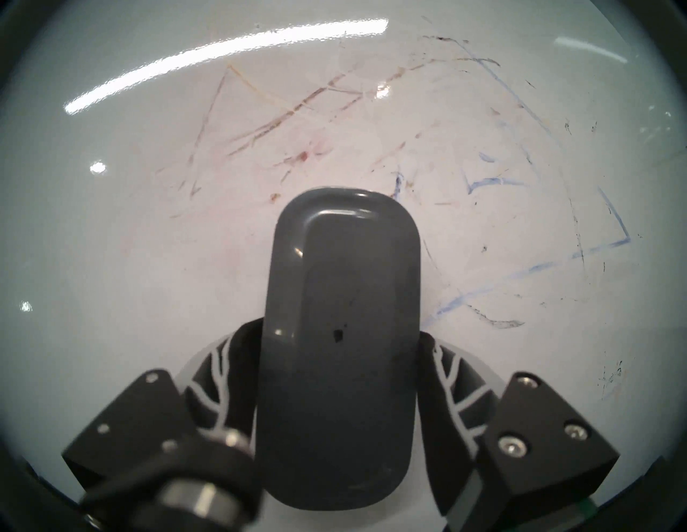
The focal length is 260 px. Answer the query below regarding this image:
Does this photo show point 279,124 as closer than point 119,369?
No

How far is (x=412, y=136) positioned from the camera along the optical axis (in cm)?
13.6

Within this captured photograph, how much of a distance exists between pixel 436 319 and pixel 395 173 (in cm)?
7.5

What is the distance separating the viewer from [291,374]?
3.27 inches

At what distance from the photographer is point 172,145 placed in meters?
0.116

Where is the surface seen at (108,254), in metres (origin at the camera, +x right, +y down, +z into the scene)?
(-0.106, -0.004, 0.104)

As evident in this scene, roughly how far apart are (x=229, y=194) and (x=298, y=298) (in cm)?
6.3

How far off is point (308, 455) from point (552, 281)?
0.153m

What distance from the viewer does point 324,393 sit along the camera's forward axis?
0.084 metres

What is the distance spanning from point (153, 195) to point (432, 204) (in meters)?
0.136

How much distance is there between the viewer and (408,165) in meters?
0.133

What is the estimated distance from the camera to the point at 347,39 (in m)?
0.141

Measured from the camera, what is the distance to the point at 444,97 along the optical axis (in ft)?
0.473

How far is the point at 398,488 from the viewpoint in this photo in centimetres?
10.7

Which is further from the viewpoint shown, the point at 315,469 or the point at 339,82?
the point at 339,82

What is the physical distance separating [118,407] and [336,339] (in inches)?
2.59

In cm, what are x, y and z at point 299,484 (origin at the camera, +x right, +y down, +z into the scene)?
(-1.4, 7.4, 7.8)

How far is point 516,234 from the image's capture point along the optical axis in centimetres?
13.7

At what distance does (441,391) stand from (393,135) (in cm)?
12.2

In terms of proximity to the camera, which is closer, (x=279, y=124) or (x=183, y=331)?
(x=183, y=331)

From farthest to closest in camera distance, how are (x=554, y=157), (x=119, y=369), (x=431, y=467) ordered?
(x=554, y=157), (x=119, y=369), (x=431, y=467)

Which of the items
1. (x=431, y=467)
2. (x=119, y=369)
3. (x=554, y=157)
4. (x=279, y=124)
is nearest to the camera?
(x=431, y=467)

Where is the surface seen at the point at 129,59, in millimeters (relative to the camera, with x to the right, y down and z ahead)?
(-128, -124, 119)
